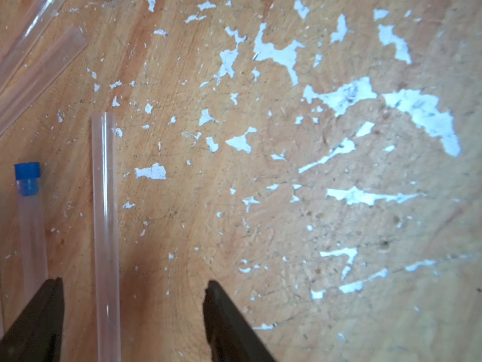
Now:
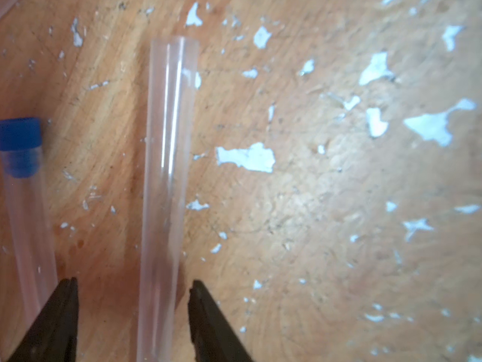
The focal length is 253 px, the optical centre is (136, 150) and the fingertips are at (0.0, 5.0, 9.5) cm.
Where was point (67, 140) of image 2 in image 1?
[54, 174]
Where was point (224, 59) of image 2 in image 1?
[132, 120]
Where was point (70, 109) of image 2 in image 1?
[56, 156]
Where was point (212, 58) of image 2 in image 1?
[126, 121]
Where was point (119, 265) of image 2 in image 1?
[87, 253]
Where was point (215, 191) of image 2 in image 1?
[137, 194]
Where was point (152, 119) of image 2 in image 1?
[95, 157]
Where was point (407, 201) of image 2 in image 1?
[241, 187]
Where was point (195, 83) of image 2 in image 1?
[119, 134]
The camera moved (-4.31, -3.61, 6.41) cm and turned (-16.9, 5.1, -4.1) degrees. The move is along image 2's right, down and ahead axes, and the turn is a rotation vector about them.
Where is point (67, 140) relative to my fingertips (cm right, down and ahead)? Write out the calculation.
Same point in image 1: (54, 174)
Lens distortion: small
With the camera's turn undone = (54, 174) rotated by (16.9, -5.1, 4.1) degrees = (27, 91)
Disparity in y = 91 - 140 = -49 px
Pixels from centre = 91 - 150 = -59 px
Depth = (focal length * move down - pixels from centre * move ahead) / disparity = (253 * (-3.61) - (-59) * 6.41) / (-49) = (-913.33 - (-378.19)) / (-49) = -535.14 / (-49) = 10.9 cm
Right of the camera = (x - centre x) * depth / focal length = (67 - 136) * 10.9 / 253 = -3.0 cm
Down from the camera = (y - centre y) * depth / focal length = (140 - 150) * 10.9 / 253 = -0.4 cm
Offset = (right, down, depth) - fingertips = (-3.0, -0.4, 10.9) - (0.0, 5.0, 9.5) = (-3.0, -5.4, 1.4) cm
If I closed now, would that point be between the fingertips? no
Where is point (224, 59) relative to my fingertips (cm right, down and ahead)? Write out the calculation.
Same point in image 1: (132, 120)
Lens distortion: small
With the camera's turn undone = (132, 120) rotated by (16.9, -5.1, 4.1) degrees = (113, 38)
Disparity in x = 113 - 224 = -111 px
Pixels from centre = 113 - 136 = -23 px
Depth = (focal length * move right - pixels from centre * move ahead) / disparity = (253 * (-4.31) - (-23) * 6.41) / (-111) = (-1090.43 - (-147.43)) / (-111) = -943 / (-111) = 8.5 cm
Right of the camera ~ 3.0 cm
Down from the camera ~ -2.9 cm
Offset = (right, down, depth) - fingertips = (3.0, -2.9, 8.5) - (0.0, 5.0, 9.5) = (3.0, -7.9, -1.0) cm
If I closed now, would that point be between the fingertips? no
